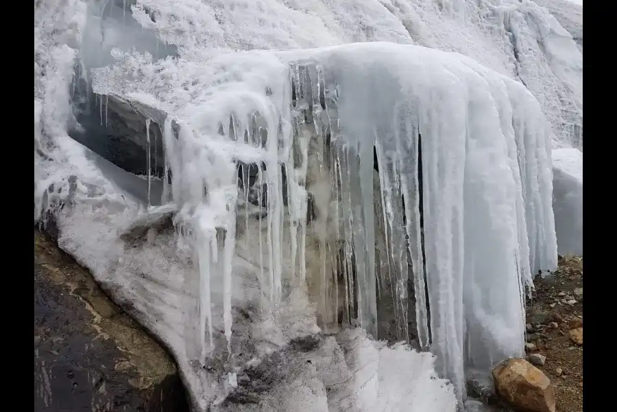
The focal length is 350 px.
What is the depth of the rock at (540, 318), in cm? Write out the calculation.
Edge pixels: (527, 318), (551, 317)
Real span ≈ 19.3 cm
Span in pixels = √((551 − 527)² + (318 − 317)²) = 24 px
Depth = focal length × real span / span in pixels = 350 × 19.3 / 24 = 281.5 cm
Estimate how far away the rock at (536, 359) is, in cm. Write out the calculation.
Edge pixels: (527, 356), (545, 362)
Real span ≈ 12.3 cm
Span in pixels = √((545 − 527)² + (362 − 356)²) = 19 px
Depth = focal length × real span / span in pixels = 350 × 12.3 / 19 = 226.6 cm
